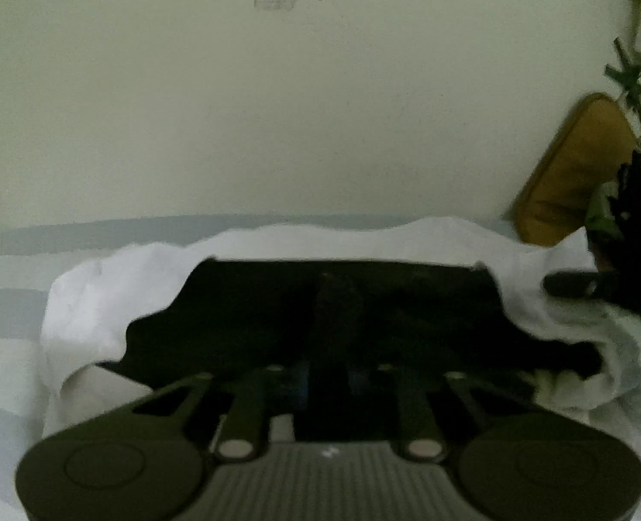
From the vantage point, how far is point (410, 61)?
230mm

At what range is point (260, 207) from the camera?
0.317 m

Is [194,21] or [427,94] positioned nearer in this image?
[194,21]

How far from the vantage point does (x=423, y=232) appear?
0.247 meters

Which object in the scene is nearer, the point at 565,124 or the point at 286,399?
the point at 286,399

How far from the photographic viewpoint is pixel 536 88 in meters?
0.243

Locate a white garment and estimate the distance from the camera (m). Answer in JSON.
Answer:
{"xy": [106, 292], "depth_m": 0.160}

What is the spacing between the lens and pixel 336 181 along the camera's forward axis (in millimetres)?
306

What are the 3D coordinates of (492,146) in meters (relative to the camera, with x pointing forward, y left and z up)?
(0.287, -0.181, 0.124)

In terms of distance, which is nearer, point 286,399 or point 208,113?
point 286,399

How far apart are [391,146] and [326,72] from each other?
0.095 metres

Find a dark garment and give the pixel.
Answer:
[331,309]

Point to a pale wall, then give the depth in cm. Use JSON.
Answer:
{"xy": [304, 123], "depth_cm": 26.3}

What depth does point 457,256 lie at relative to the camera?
224 mm

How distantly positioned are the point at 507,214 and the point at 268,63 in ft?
1.078

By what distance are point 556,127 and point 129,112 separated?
0.448 meters

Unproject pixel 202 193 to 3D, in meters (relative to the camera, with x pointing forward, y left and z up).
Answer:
(0.296, 0.118, 0.067)

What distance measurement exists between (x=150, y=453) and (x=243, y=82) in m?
0.263

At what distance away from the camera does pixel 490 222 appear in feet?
1.148

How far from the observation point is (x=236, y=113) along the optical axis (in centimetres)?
24.8
